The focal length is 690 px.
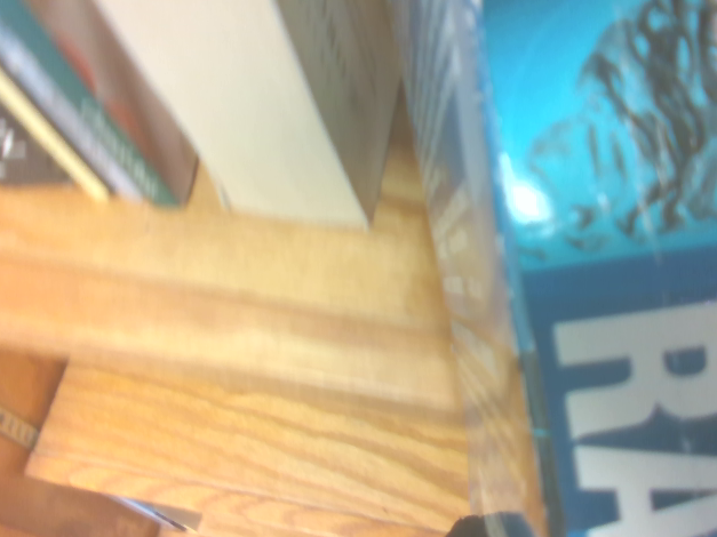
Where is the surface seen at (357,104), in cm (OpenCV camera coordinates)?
(0.0, -4.2, 17.5)

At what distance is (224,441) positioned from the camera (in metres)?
0.495

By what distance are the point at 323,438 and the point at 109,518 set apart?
0.299 metres

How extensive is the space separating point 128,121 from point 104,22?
0.078ft

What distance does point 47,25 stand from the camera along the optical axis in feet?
0.473

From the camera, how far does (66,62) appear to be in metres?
0.152

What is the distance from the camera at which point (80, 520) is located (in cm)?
60.3

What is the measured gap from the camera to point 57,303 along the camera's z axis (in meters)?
0.183

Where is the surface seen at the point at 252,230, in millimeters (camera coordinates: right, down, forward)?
(-29, -11, 192)

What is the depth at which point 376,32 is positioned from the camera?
183 millimetres

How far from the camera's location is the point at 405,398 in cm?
17.0

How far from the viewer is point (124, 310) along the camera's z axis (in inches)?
7.14

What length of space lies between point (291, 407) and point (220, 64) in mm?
389

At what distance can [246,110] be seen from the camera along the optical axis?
0.507 feet

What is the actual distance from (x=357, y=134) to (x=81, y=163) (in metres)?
0.074

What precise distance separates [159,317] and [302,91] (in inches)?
2.84

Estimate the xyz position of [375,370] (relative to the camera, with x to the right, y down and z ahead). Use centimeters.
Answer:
(0.4, 2.6, 17.3)

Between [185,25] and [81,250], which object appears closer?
[185,25]

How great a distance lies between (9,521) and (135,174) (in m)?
0.404
